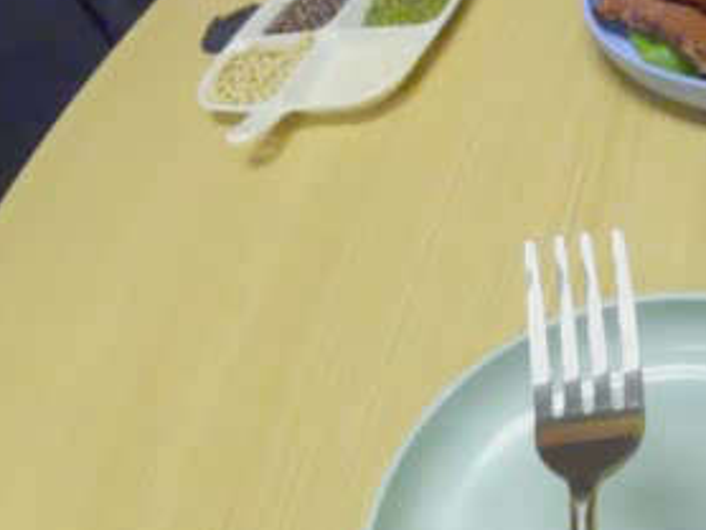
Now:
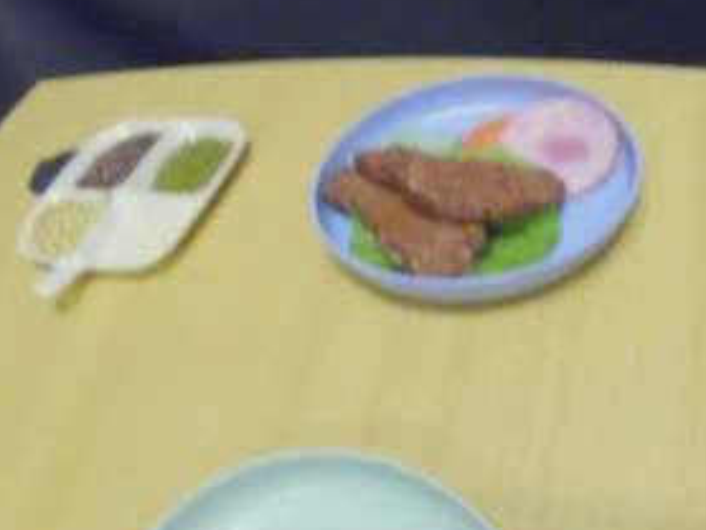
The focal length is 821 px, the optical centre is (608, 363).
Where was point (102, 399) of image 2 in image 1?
[326, 255]
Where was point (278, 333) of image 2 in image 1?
[562, 163]
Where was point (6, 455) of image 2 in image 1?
[193, 334]
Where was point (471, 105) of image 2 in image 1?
out of view
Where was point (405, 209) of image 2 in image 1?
out of view
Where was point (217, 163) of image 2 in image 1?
out of view
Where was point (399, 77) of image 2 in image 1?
out of view
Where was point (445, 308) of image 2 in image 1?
out of view
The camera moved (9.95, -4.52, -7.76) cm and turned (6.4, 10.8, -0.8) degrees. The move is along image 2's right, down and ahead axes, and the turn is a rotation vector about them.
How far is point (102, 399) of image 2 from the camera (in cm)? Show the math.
Match in image 1: (326, 255)
Lens distortion: too large to triangulate
Estimated depth ≈ 41.3 cm
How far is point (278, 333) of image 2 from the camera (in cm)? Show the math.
Match in image 1: (562, 163)
Lens distortion: too large to triangulate
Estimated depth ≈ 44.0 cm
